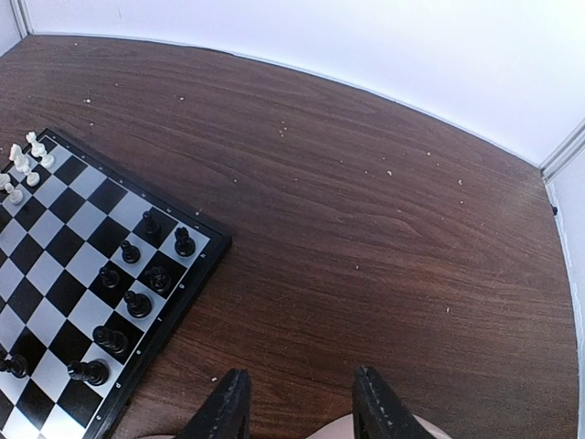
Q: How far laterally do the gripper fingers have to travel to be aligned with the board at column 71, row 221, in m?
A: 0.211 metres to the left.
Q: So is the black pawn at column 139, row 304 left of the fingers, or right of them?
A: Left.
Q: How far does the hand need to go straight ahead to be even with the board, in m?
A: Around 0.151 metres.
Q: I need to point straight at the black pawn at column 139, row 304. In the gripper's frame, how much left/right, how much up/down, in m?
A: 0.120 metres to the left, 0.055 metres down.
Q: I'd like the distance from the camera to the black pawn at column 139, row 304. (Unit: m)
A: Around 0.207 metres.
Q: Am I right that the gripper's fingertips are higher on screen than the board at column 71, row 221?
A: No.
